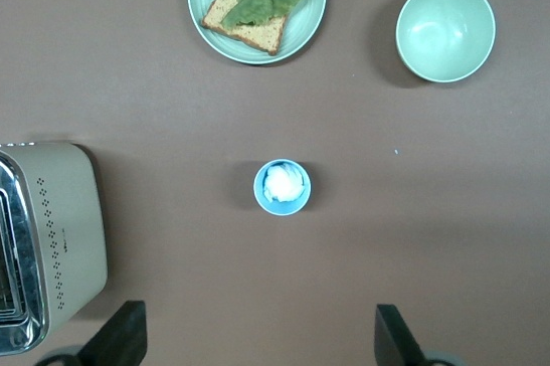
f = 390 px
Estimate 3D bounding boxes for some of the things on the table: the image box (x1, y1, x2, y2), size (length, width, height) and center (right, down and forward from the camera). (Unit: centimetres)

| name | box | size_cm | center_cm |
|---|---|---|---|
| small blue bowl | [253, 159, 311, 216] | [8.1, 7.8, 5.2] | [1.0, 0.4, 58.1] |

